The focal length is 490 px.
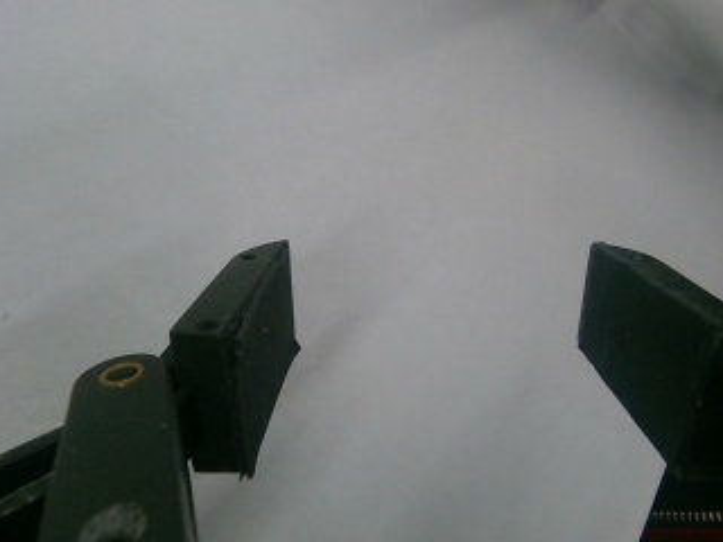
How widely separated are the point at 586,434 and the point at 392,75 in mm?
167

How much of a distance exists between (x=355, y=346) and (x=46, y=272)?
0.296ft

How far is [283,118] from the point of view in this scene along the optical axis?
18.7 cm

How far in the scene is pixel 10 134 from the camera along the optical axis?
0.151m

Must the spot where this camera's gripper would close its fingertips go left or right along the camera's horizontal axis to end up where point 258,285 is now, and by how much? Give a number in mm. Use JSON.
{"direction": "left", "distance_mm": 34}

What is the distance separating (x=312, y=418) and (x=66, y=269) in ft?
0.266

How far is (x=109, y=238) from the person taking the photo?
148 millimetres

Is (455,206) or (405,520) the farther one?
(455,206)

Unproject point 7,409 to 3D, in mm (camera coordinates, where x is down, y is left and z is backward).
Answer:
(34, 86, -122)

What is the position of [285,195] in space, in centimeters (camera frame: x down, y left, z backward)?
(-2.7, 2.6, -17.3)

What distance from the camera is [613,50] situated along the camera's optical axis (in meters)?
0.291

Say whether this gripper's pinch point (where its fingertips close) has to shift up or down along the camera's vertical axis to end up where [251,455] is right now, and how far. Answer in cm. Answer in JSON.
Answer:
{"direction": "down", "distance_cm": 2.3}

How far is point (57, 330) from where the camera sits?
133 mm

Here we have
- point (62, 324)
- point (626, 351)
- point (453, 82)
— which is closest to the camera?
point (626, 351)

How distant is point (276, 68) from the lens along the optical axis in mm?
197

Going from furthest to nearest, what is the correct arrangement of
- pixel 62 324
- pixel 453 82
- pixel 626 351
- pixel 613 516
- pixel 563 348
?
pixel 453 82
pixel 563 348
pixel 613 516
pixel 62 324
pixel 626 351

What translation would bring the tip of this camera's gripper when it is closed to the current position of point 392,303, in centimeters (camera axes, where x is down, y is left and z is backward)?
(0.5, 0.6, -5.7)

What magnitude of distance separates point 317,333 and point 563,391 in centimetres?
9.4

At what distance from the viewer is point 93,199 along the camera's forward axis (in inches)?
5.94

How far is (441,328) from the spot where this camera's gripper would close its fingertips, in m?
0.062

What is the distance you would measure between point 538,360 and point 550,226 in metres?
0.063

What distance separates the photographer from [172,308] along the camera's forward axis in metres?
0.145

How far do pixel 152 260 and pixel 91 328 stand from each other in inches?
0.99

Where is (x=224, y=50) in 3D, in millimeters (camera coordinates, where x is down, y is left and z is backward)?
(-86, 53, -192)

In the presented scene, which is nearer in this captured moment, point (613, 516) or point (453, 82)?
point (613, 516)

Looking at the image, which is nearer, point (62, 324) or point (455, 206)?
point (62, 324)

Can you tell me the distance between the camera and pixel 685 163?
266 mm
